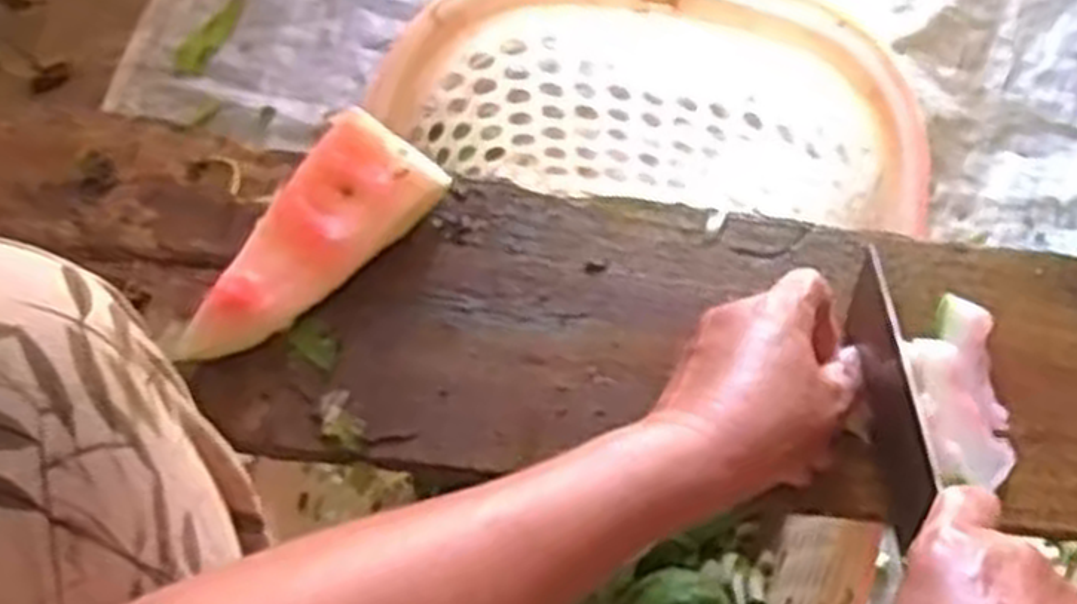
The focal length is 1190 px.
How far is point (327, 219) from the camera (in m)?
0.53
